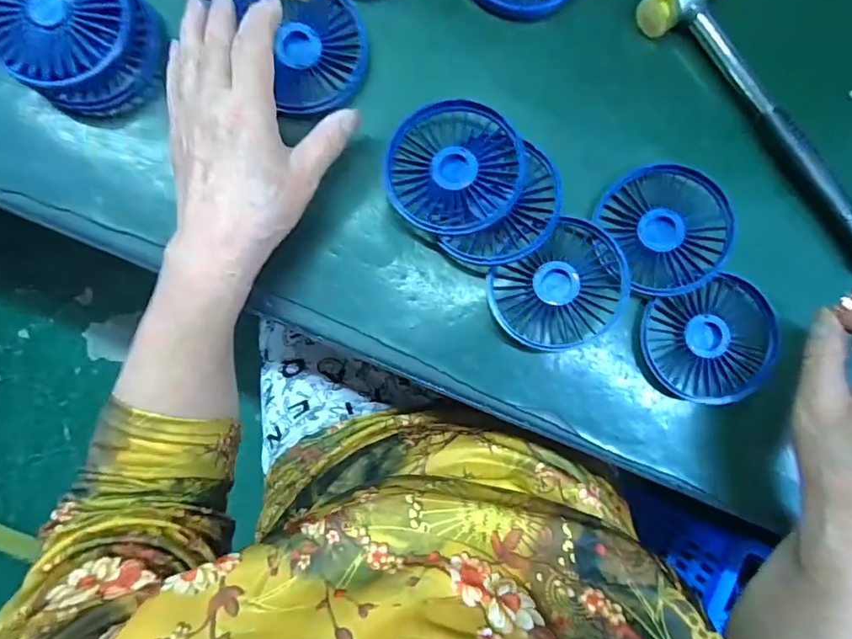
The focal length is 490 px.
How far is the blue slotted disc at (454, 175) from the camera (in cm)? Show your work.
Edges: (383, 168), (524, 168)
Real size ≈ 9.1 cm
Size in pixels = 524 - 383 = 141 px
Depth = focal length * real size / size in pixels = 490 * 9.1 / 141 = 31.6 cm
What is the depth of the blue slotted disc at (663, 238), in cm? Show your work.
Edges: (638, 169), (701, 285)
Real size ≈ 8.8 cm
Size in pixels = sqrt((701 - 638)^2 + (285 - 169)^2) = 132 px
Depth = focal length * real size / size in pixels = 490 * 8.8 / 132 = 32.7 cm
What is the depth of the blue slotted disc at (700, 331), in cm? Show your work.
Edges: (639, 339), (778, 339)
Real size ≈ 9.3 cm
Size in pixels = 778 - 639 = 139 px
Depth = focal length * real size / size in pixels = 490 * 9.3 / 139 = 32.8 cm
